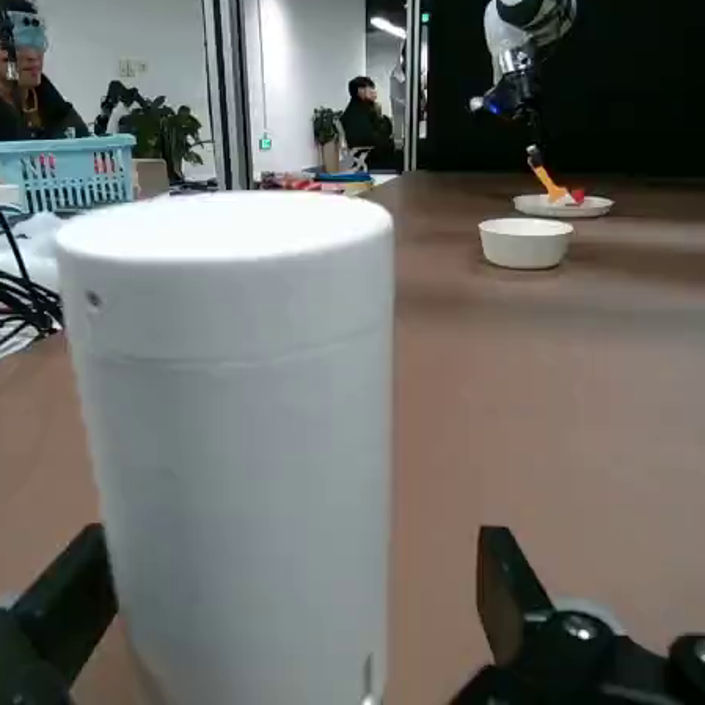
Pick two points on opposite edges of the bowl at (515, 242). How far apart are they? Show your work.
Real span ≈ 10.3 cm
Opposite edges: (482, 244), (567, 244)
Span in pixels = 567 - 482 = 85 px
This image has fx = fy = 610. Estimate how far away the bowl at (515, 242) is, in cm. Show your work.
Distance from the camera = focal length · real span / span in pixels = 610 · 10.3 / 85 = 73.9 cm
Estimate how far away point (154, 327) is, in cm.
8.7
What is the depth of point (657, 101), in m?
1.64
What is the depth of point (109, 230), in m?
0.10
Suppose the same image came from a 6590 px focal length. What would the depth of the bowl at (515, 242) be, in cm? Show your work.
Distance from the camera = focal length · real span / span in pixels = 6590 · 10.3 / 85 = 798.6 cm
